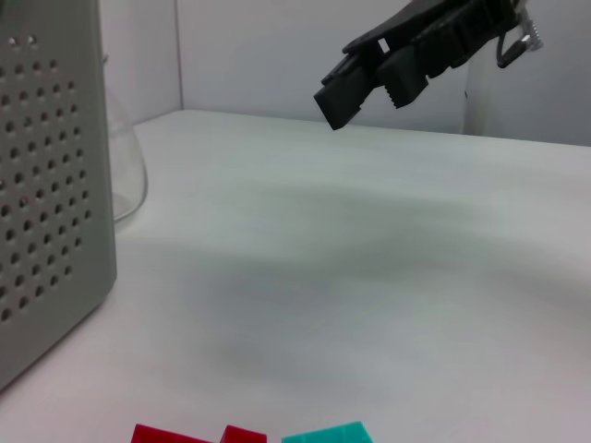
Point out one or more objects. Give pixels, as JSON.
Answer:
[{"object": "teal block", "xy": [324, 432]}, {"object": "red blocks", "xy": [166, 437]}]

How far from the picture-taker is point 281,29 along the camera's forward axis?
740 mm

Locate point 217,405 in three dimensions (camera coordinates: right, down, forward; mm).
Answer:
(-30, 77, 239)

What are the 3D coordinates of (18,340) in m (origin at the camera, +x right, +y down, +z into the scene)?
(-0.112, 0.048, 0.236)

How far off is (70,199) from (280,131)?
46.0 cm

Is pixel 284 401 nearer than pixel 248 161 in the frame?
Yes

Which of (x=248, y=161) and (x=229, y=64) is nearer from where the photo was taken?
(x=248, y=161)

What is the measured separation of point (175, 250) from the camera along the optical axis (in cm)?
37.6

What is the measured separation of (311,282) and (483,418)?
13.1 centimetres

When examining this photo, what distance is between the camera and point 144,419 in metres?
0.232

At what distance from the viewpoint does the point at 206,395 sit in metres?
0.245

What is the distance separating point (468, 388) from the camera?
25.3 centimetres

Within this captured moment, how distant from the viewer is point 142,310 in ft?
1.006

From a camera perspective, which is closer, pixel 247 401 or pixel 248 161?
pixel 247 401

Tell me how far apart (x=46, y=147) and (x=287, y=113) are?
1.861ft

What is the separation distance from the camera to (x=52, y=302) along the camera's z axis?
25.3cm

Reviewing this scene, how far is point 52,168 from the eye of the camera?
242 mm

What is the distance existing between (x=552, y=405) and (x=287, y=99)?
1.960ft
